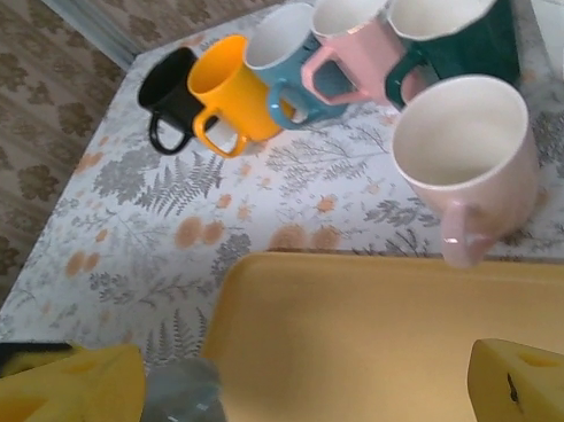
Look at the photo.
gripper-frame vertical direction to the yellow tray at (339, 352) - down
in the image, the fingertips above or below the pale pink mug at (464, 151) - below
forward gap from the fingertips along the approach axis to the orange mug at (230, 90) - 38.1 cm
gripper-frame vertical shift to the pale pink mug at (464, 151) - 3.5 cm down
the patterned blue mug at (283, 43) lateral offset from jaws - 1.6 cm to the left
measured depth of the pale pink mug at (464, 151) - 31.4 cm
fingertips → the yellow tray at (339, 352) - 26.3 cm
